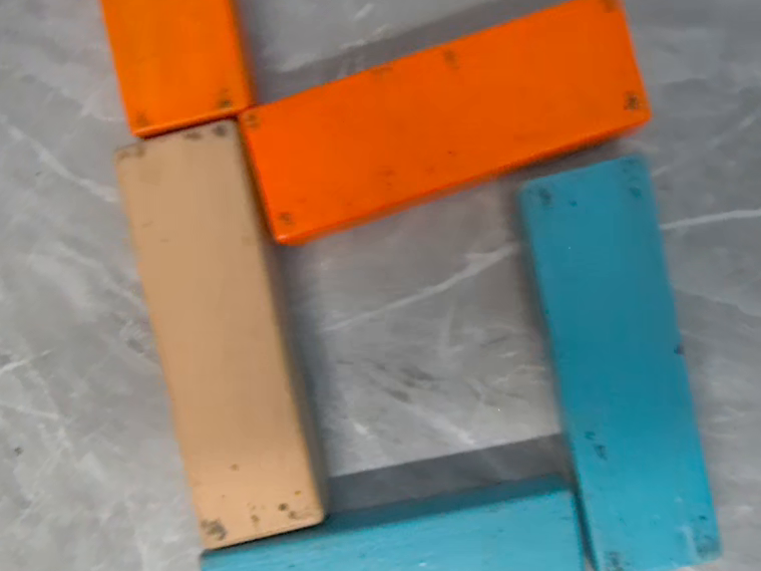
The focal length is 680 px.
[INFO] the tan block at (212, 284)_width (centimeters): 3.1
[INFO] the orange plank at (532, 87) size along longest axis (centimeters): 8.9
